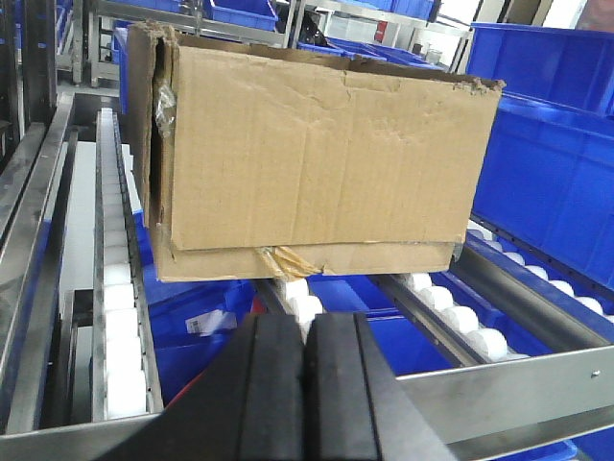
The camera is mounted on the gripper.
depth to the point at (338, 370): 9 centimetres
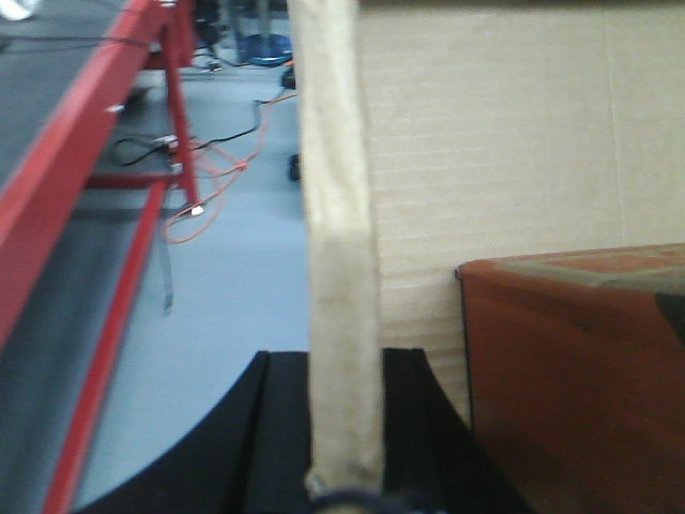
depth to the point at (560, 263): 22 centimetres
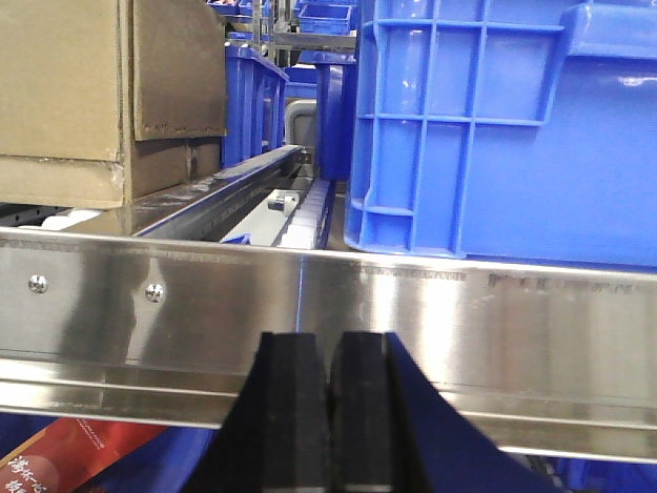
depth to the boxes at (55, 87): 40 centimetres
